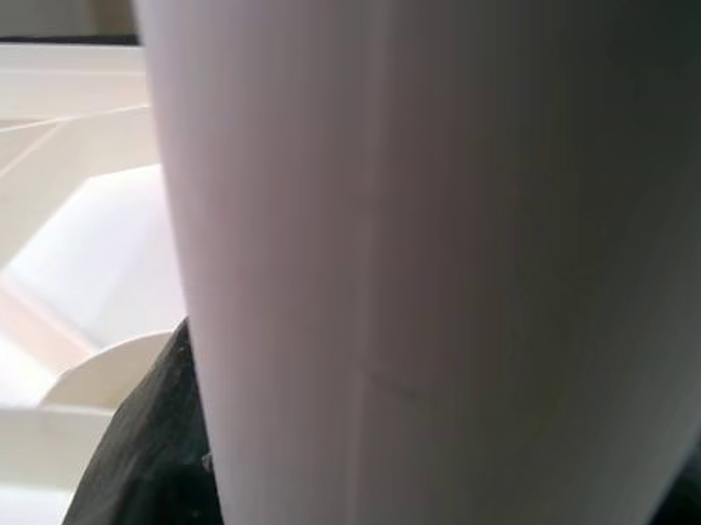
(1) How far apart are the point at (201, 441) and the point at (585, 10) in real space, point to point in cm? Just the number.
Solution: 5.3
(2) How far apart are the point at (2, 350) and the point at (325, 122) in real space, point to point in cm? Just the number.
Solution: 18.0
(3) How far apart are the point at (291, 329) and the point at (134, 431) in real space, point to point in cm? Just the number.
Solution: 2.5
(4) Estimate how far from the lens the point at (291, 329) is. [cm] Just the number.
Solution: 5.1
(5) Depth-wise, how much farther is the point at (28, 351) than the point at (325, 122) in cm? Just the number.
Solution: 13.2
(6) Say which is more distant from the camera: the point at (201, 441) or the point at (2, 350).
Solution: point at (2, 350)
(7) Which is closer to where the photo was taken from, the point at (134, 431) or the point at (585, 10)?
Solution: point at (585, 10)
